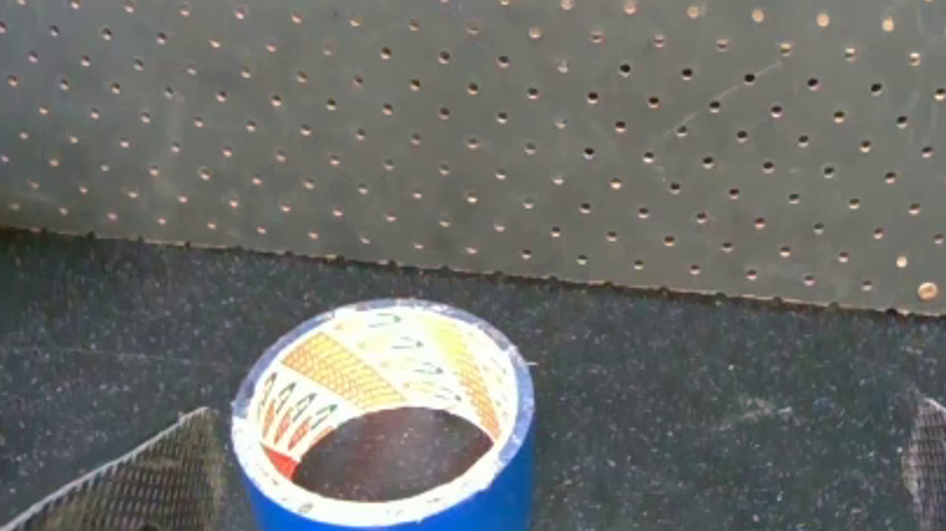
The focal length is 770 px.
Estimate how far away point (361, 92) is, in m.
0.337
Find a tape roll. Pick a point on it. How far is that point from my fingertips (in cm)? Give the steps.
Where the fingertips would meet: at (566, 418), depth ≈ 9.9 cm
Tape roll: at (385, 359), depth ≈ 27.8 cm
Ahead = object depth - fingertip depth = 27.8 - 9.9 = 17.9 cm
Right of the fingertips ≈ -6.5 cm
Down from the fingertips ≈ 3.3 cm
Distance = √(ahead² + right² + down²) = √(17.9² + (-6.5)² + 3.3²) = 19.3 cm
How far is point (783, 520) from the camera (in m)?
0.255
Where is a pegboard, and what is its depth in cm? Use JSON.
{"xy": [790, 26], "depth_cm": 30.2}
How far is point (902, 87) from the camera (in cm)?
30.5
